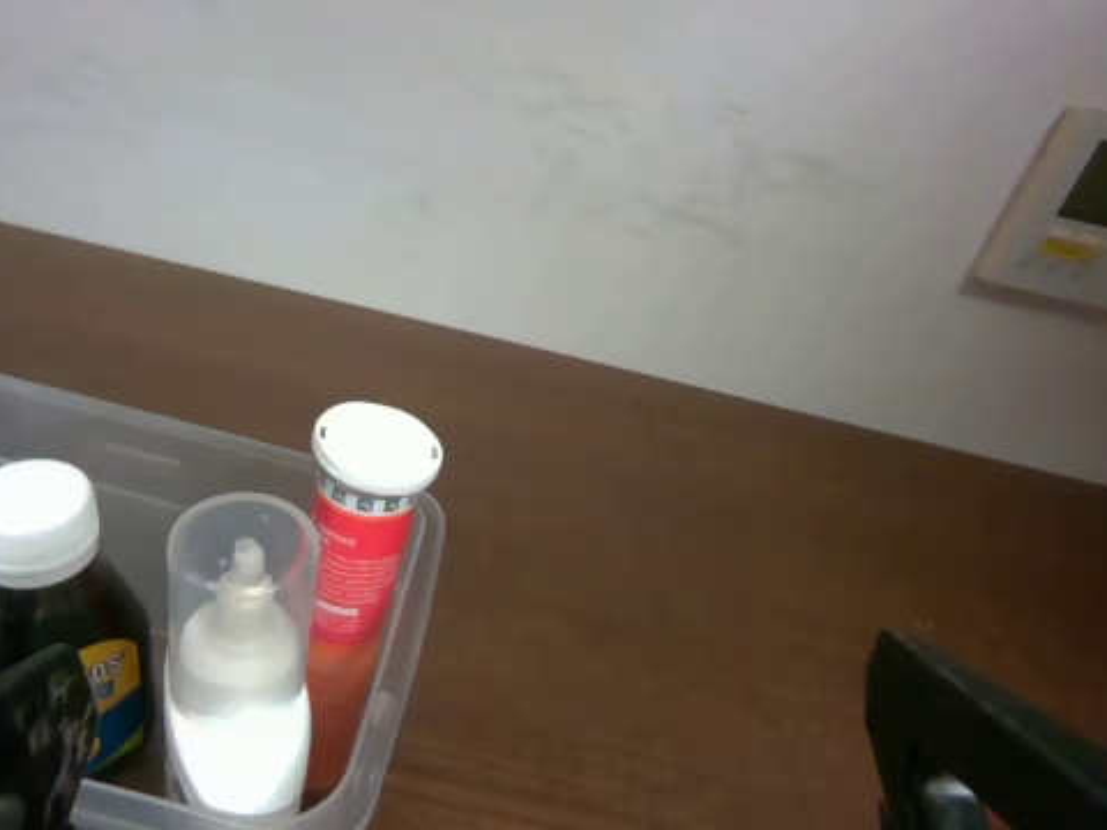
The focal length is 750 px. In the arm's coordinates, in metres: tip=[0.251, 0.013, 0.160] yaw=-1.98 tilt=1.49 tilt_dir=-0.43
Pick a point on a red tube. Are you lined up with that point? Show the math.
Red tube: pixel (363, 566)
Going straight down, the gripper lands: below the picture
Gap right in the picture ≈ -0.012 m
Gap up in the picture ≈ 0.092 m
Picture right, in the arm's axes = (cos(yaw), sin(yaw)) = (cos(-1.98), sin(-1.98)) = (-0.398, -0.917)
Picture up, in the arm's axes = (-sin(yaw), cos(yaw)) = (0.917, -0.398)
Move = gap right * picture right + gap up * picture up = -0.012 * (-0.398, -0.917) + 0.092 * (0.917, -0.398) = (0.089, -0.026) m
Goal = tip + move = (0.251, 0.013) + (0.089, -0.026) = (0.340, -0.013) m
Length of the move = sqrt(0.089^2 + (-0.026)^2) = 0.093 m
Lined up (within 0.02 m)? 0.093 >= 0.02, so no
